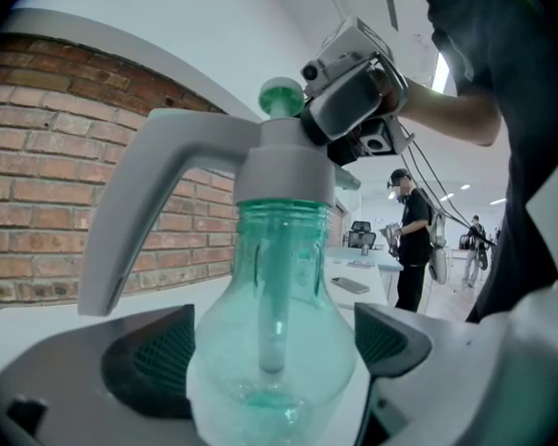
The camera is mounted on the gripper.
> I'd like the distance from the camera to the spot at (306, 238). (Unit: mm) No need to be exact.
Around 82 mm
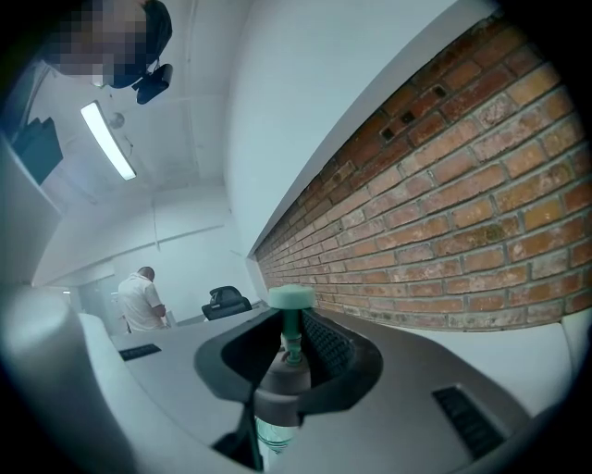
> I'd like the distance from the camera to the green cap seen at (291, 297). (Unit: mm) No need to be exact.
Around 102 mm
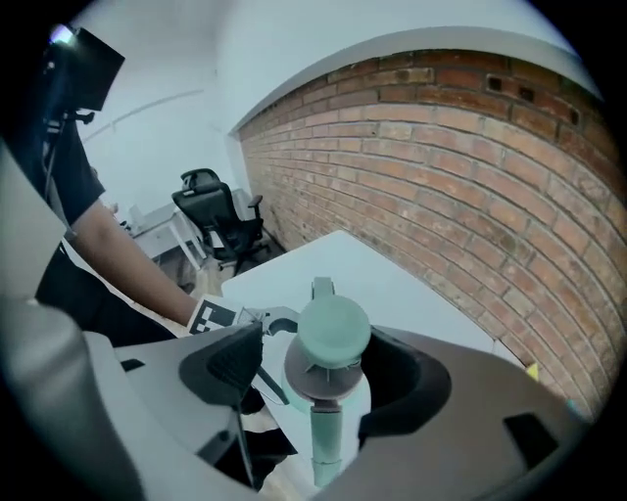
> I'd like the distance from the camera to the spot at (317, 252). (Unit: mm) No need to be exact.
Around 621 mm
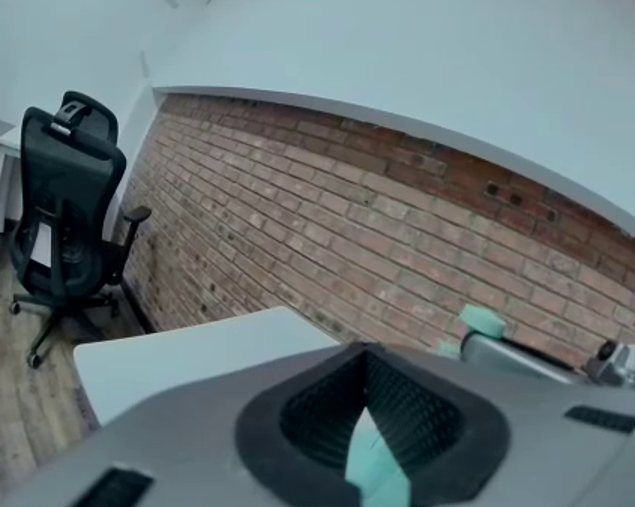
> I'd like the distance from the camera to the spot at (521, 122). (Unit: mm) No need to be exact.
Around 363 mm
